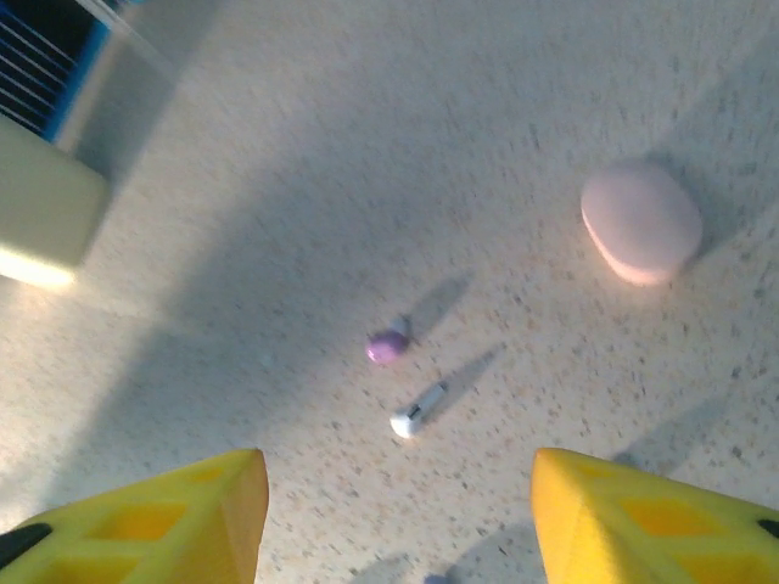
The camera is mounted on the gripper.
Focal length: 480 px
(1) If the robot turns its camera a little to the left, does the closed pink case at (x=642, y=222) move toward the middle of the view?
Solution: no
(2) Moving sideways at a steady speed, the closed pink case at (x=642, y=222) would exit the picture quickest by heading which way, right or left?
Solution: right
